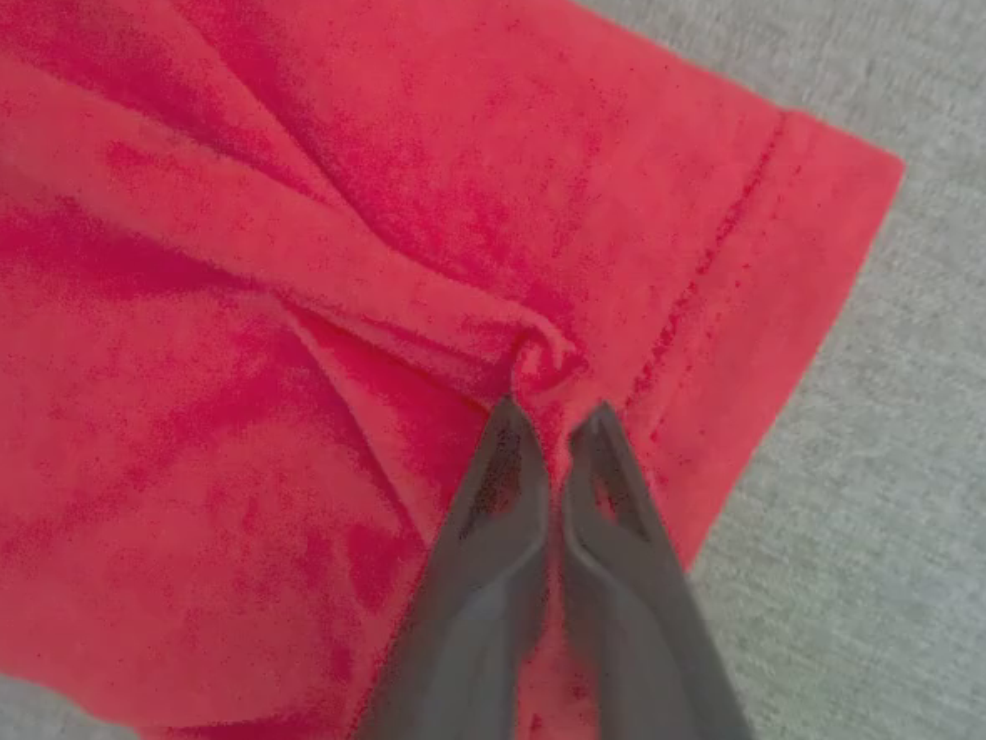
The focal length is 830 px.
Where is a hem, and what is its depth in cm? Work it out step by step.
Position in the image: (739, 241)
Endpoints: (682, 299), (805, 368)
Apparent size = √((805 − 682)² + (368 − 299)²) = 141 px
Real size ≈ 2.0 cm
Distance = focal length × real size ÷ apparent size = 830 × 2.0 ÷ 141 = 11.8 cm
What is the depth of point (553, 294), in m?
0.118
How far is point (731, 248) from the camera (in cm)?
11.7
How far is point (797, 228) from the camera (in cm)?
11.8
